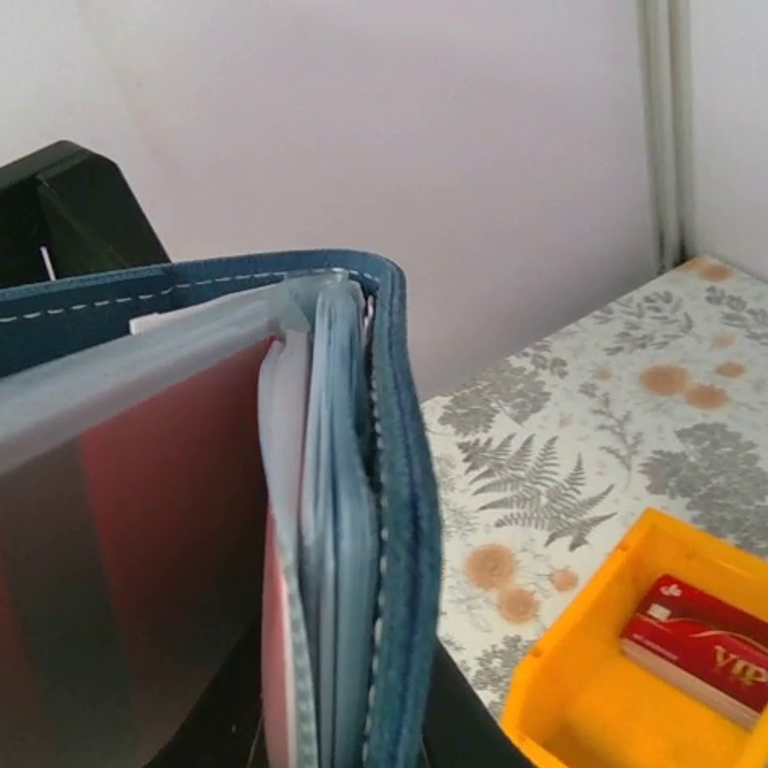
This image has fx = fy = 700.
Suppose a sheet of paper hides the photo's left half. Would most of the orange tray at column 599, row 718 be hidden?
no

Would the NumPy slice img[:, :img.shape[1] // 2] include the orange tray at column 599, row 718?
no

